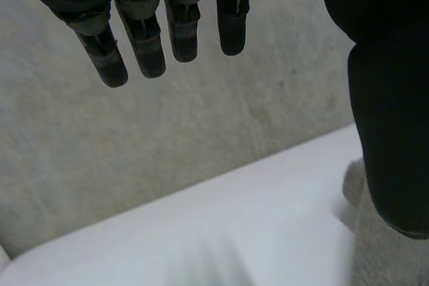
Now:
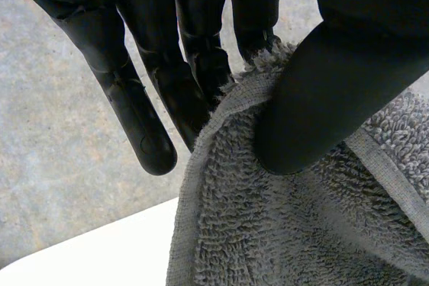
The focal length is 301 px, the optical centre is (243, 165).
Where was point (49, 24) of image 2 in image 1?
[53, 22]
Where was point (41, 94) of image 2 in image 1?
[49, 92]
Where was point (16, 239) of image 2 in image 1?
[30, 229]
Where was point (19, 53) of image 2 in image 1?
[25, 50]
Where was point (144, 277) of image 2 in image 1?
[151, 274]
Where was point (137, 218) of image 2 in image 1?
[144, 210]
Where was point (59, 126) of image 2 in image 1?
[67, 123]
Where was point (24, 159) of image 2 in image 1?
[34, 153]
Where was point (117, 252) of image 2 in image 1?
[126, 246]
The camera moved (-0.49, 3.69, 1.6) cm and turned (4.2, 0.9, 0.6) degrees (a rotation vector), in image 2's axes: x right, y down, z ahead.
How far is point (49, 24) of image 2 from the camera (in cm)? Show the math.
Same point in image 1: (53, 22)
Lens distortion: small
With the camera's turn undone = (53, 22) rotated by (-4.2, -0.9, -0.6) degrees = (51, 49)
Parallax in y = 49 - 24 = 25 px
Pixels from centre = 49 - 165 = -116 px
Depth = (focal length · move down - pixels from centre · move ahead) / parallax = (301 · 3.69 - (-116) · 1.6) / 25 = (1110.69 - (-185.6)) / 25 = 1296.29 / 25 = 51.9 cm
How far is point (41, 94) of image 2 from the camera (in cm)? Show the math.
Same point in image 1: (49, 92)
Lens distortion: small
With the camera's turn undone = (49, 92) rotated by (-4.2, -0.9, -0.6) degrees = (45, 116)
Parallax in y = 116 - 94 = 22 px
Pixels from centre = 116 - 165 = -49 px
Depth = (focal length · move down - pixels from centre · move ahead) / parallax = (301 · 3.69 - (-49) · 1.6) / 22 = (1110.69 - (-78.4)) / 22 = 1189.09 / 22 = 54.0 cm
